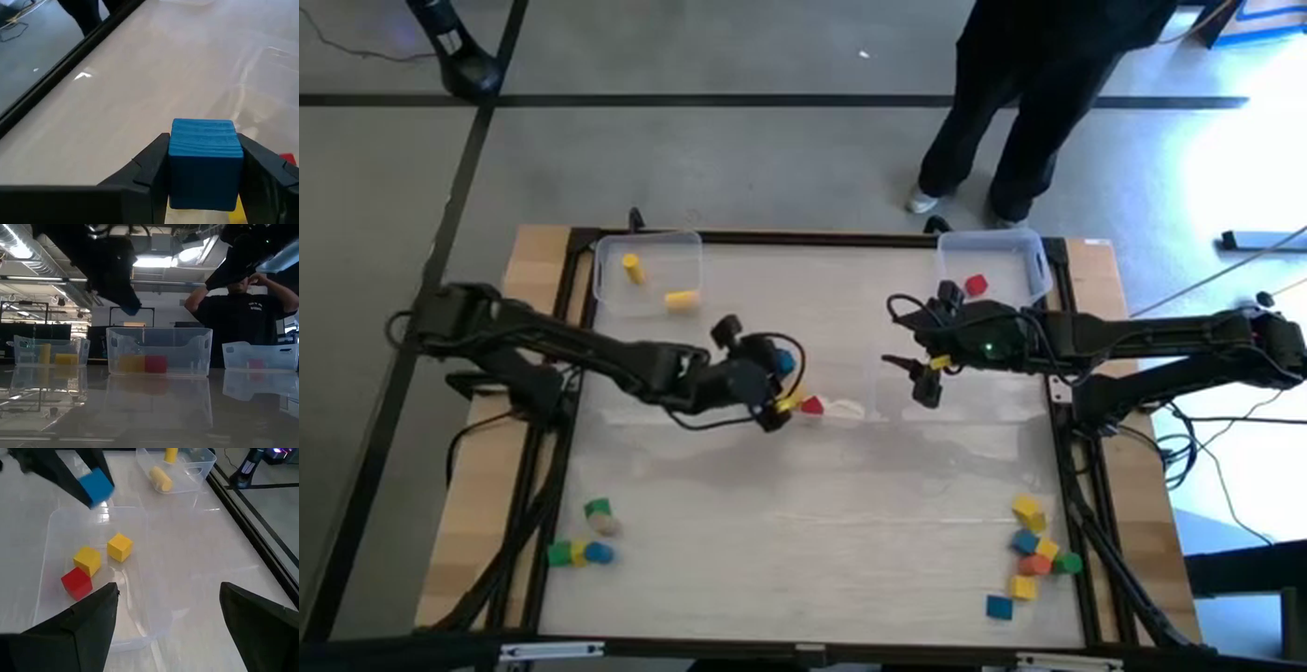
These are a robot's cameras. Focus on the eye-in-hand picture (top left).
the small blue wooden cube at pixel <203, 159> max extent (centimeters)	4
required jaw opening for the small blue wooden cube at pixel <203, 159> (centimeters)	3
